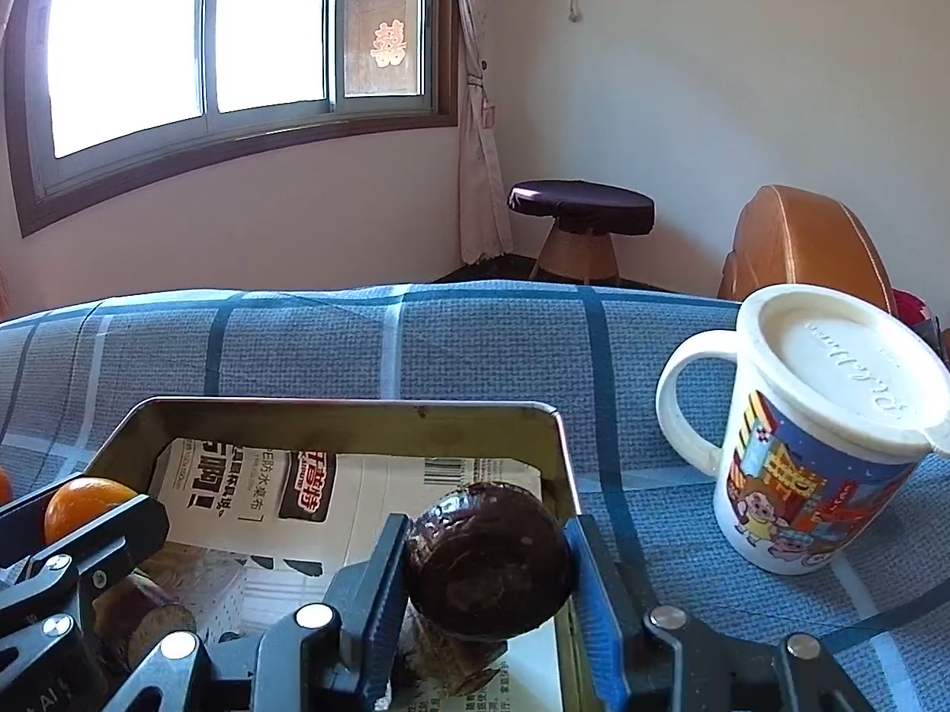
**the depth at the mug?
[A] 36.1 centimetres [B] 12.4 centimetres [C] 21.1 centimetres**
[B]

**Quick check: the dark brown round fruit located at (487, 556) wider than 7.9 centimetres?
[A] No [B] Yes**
[A]

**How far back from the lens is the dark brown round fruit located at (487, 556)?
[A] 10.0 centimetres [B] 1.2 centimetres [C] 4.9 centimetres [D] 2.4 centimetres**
[A]

